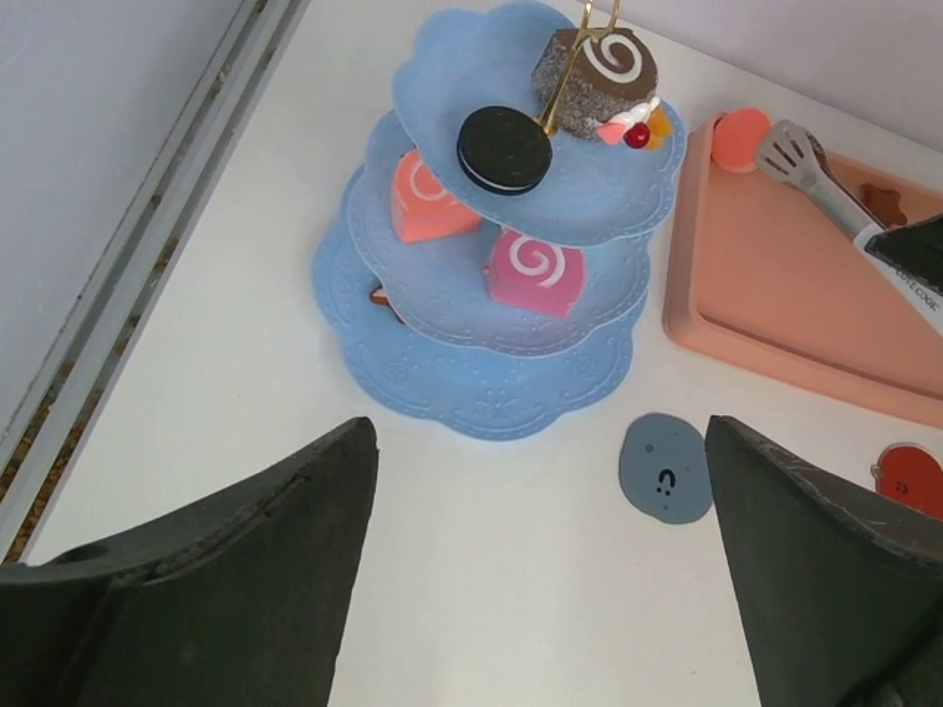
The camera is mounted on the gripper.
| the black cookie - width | 4.5 centimeters |
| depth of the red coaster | 56.3 centimeters |
